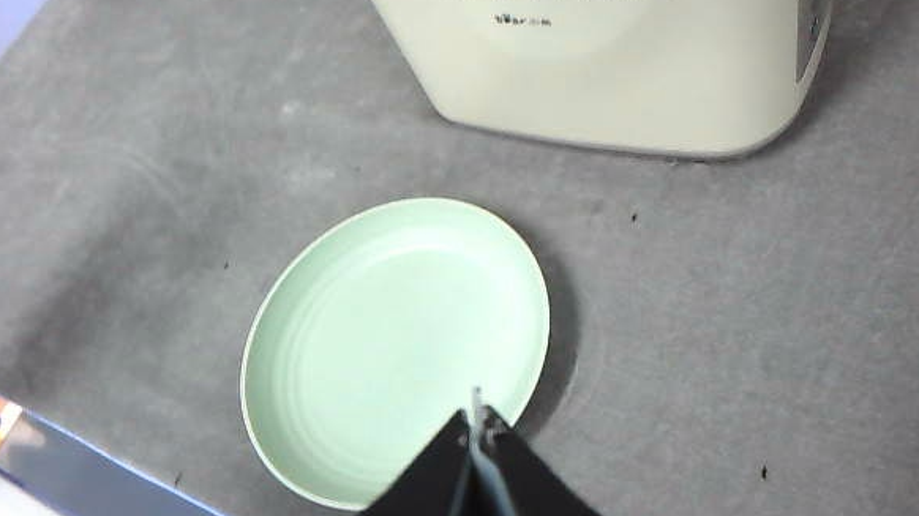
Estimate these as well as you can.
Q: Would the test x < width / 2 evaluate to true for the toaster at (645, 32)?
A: No.
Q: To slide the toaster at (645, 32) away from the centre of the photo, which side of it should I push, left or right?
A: Left.
